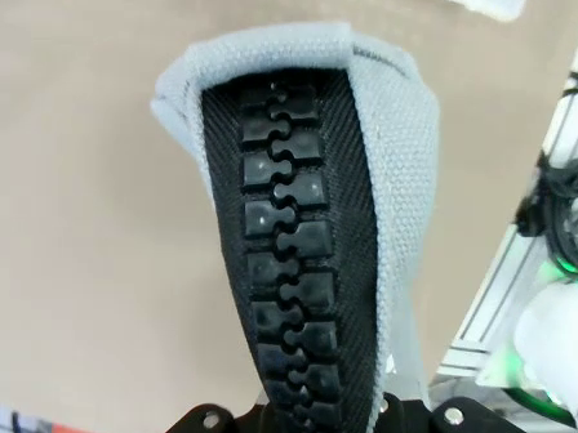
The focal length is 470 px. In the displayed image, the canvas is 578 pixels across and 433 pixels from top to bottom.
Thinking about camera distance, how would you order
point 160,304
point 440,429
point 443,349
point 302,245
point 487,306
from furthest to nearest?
point 487,306
point 443,349
point 160,304
point 440,429
point 302,245

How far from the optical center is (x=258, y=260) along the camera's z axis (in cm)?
6.9

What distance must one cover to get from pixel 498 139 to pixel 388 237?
266 millimetres

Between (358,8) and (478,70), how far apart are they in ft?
0.29

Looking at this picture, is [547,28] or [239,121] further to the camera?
[547,28]

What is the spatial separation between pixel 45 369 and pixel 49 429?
1.40 meters

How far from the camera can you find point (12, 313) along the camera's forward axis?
0.34m

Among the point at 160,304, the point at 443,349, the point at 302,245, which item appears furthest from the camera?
the point at 443,349

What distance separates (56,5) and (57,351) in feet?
0.89

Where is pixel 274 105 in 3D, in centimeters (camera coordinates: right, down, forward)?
(-0.2, -1.7, 6.9)

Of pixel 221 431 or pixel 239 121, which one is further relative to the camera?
pixel 221 431

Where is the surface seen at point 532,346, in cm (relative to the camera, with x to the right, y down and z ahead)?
(29.8, 15.9, 50.6)

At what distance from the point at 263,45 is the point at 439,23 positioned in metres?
0.24

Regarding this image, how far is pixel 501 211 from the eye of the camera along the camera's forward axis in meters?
0.32

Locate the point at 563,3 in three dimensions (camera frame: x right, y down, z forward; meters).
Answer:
(0.188, -0.149, 0.261)

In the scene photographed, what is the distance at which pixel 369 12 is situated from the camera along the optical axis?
26.3 cm

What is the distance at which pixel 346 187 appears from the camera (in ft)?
0.22

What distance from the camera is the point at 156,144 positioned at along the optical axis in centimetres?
28.9

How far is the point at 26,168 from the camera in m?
0.29

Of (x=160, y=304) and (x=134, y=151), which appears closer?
(x=134, y=151)

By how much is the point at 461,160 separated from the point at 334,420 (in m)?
0.27

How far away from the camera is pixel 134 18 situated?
10.06 inches

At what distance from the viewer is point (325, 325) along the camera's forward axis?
6.9cm
